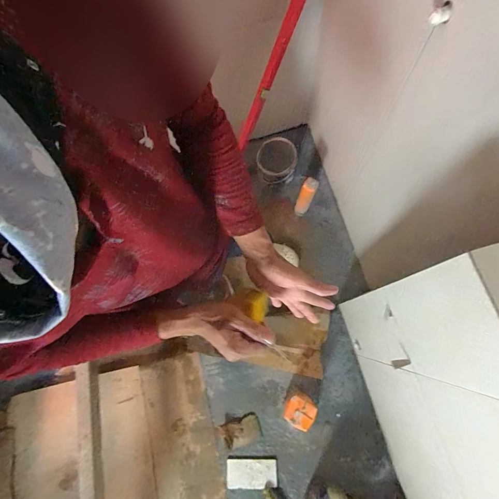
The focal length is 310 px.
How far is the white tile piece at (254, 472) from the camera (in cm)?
118.2
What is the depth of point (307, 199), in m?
1.276
